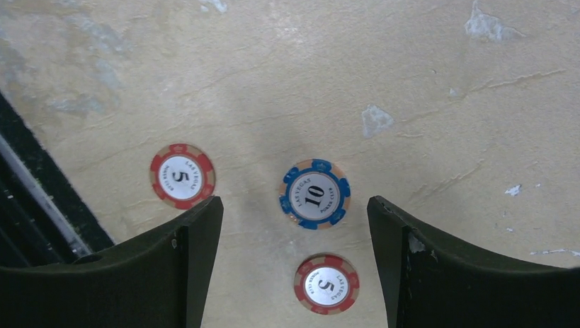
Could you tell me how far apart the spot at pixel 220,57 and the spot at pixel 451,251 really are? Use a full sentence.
The distance from the spot at pixel 220,57 to the spot at pixel 451,251 is 14.5 cm.
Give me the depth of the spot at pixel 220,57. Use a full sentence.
From the viewpoint of this photo, the spot at pixel 220,57 is 16.9 cm away.
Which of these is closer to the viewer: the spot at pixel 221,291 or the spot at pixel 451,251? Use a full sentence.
In this photo, of the spot at pixel 221,291 and the spot at pixel 451,251, the one closer to the camera is the spot at pixel 451,251.
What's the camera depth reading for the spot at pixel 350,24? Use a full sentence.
From the viewpoint of this photo, the spot at pixel 350,24 is 15.7 cm away.
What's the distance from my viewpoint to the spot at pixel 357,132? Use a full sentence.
From where the picture was taken, the spot at pixel 357,132 is about 16.7 cm away.
